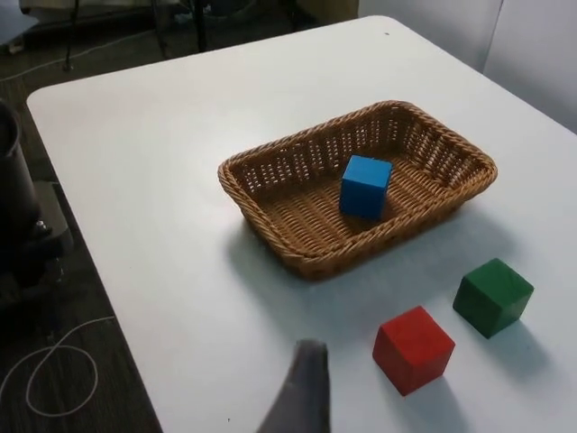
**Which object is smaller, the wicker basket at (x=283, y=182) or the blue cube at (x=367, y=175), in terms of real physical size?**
The blue cube

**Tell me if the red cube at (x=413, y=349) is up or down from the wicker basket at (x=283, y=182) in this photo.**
Down

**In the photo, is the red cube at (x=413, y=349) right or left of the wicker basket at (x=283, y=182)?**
Right

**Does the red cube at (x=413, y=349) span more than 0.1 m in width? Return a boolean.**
False

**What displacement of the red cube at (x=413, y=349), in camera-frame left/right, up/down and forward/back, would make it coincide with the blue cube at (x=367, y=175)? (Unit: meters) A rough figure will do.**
0.02 m left, 0.17 m up, 0.15 m forward

